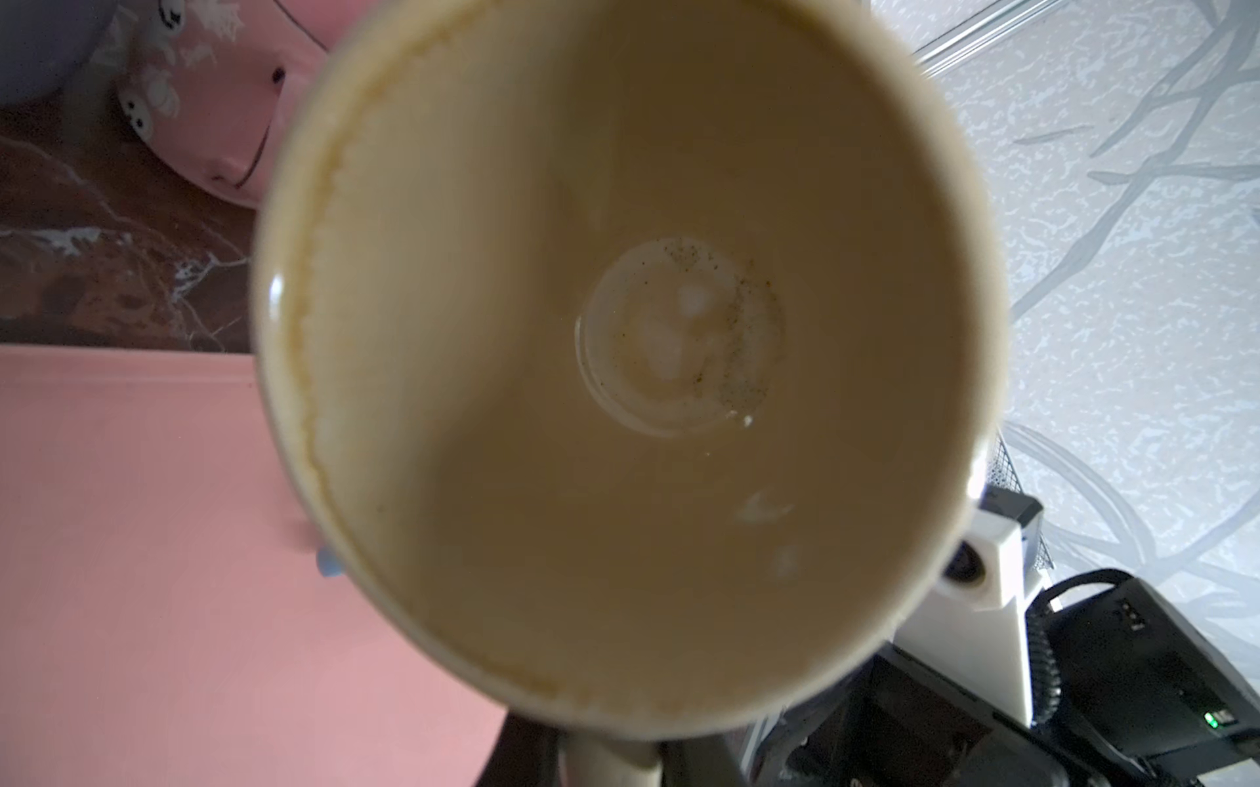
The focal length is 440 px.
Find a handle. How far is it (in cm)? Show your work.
Position in the image: (597, 761)
Edge pixels: (561, 759), (660, 759)
Size in the image = 660 - 561 = 99 px
Real size: about 1.3 cm
Distance = focal length * real size / size in the image = 440 * 1.3 / 99 = 5.8 cm
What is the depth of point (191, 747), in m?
0.17
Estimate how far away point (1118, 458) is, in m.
0.53
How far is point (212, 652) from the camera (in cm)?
18.2
